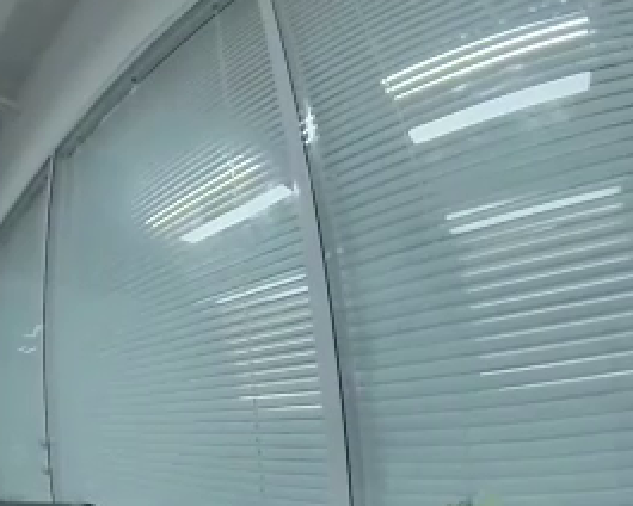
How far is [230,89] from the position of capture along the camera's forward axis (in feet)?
2.710

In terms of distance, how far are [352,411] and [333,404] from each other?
1.17 inches

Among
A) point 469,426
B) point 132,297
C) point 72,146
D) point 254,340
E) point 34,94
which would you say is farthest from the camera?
point 34,94

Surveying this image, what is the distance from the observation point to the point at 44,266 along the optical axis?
1.155 metres

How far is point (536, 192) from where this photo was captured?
1.535 feet

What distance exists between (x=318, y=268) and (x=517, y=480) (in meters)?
0.405

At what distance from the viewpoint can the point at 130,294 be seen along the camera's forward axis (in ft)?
2.706

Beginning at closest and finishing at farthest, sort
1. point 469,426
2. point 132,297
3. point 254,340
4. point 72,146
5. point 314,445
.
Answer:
point 469,426
point 314,445
point 254,340
point 132,297
point 72,146

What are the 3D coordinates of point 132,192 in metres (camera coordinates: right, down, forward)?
(-0.500, -0.188, 0.935)

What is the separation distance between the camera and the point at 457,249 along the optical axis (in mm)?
498

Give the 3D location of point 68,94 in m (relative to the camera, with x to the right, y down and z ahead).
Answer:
(-1.088, -0.799, 1.416)

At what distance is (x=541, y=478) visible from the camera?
0.366 meters

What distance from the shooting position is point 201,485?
573mm

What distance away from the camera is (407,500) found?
1.385 feet

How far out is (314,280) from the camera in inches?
22.67

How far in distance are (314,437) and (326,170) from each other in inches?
17.26

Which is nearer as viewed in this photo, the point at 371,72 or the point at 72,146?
the point at 371,72

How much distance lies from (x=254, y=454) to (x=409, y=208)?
468mm

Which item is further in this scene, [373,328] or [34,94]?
[34,94]

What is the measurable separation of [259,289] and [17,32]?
2547 millimetres

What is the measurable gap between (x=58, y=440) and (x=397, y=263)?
1.164m

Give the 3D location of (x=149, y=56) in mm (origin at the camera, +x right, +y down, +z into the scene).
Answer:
(-518, -685, 1098)

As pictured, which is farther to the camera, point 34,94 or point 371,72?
point 34,94
